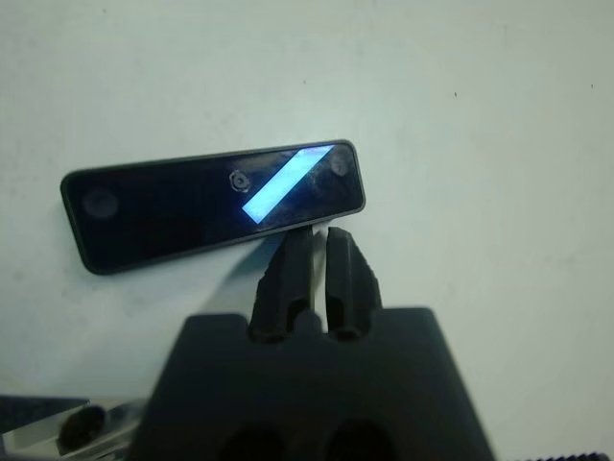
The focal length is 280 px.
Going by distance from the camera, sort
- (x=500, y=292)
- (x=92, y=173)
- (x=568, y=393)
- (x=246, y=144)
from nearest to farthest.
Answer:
(x=92, y=173), (x=246, y=144), (x=500, y=292), (x=568, y=393)

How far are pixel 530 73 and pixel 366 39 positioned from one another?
11.7cm

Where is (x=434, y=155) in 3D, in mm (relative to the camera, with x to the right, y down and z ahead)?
(56, -44, 137)

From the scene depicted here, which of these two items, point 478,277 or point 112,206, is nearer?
point 112,206

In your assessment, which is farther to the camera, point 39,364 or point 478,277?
point 478,277

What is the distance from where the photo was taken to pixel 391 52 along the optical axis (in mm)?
125

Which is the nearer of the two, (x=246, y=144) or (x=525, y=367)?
(x=246, y=144)

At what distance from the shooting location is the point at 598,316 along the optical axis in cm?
21.1

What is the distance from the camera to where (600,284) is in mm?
210

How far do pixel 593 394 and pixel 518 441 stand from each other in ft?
0.322

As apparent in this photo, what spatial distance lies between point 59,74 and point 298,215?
8.0 centimetres

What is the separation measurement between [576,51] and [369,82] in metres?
0.184

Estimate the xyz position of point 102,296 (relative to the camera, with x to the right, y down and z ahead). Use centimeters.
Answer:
(-6.4, 1.5, 8.5)

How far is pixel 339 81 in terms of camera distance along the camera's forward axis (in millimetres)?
115

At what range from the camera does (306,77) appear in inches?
4.30

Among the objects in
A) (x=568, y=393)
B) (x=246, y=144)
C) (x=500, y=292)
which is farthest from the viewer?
(x=568, y=393)

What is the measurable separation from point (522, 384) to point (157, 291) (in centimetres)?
20.8

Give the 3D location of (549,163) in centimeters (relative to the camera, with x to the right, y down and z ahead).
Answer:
(14.6, -5.2, 17.7)

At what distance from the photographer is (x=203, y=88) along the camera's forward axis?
9.4 centimetres

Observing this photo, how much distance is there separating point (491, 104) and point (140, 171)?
0.561ft

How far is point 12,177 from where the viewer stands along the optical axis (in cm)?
7.5

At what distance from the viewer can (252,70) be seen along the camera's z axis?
0.101 metres

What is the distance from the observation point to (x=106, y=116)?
3.30 inches
